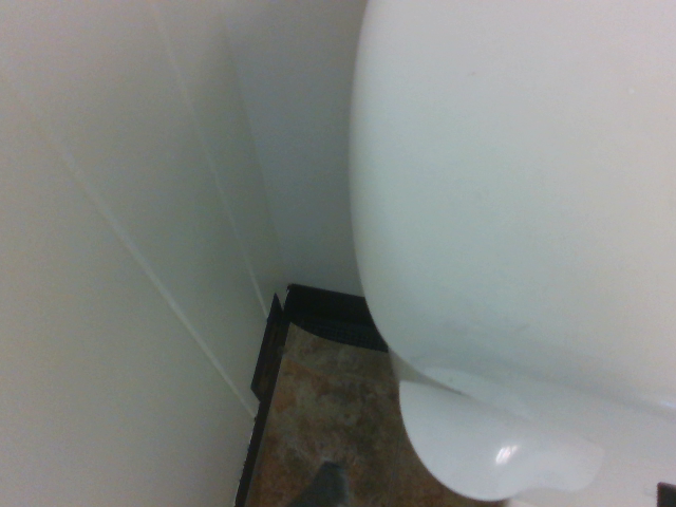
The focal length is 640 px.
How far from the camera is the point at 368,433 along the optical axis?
2.814ft

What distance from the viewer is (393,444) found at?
0.852 m

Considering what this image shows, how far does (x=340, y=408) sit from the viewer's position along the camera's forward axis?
873 millimetres

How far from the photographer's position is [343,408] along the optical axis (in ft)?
2.864

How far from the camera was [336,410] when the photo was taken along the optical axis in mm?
872

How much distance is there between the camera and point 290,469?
83.8cm

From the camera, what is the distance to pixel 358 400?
878 mm

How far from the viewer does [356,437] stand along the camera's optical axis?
2.807 feet

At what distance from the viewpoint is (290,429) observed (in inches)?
33.90

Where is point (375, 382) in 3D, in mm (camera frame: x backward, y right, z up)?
(-889, 50, -188)
